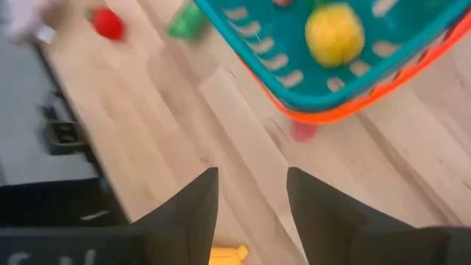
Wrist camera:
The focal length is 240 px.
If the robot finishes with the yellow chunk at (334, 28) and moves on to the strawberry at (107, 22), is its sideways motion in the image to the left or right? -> left
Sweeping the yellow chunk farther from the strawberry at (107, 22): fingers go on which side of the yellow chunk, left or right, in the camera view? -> left
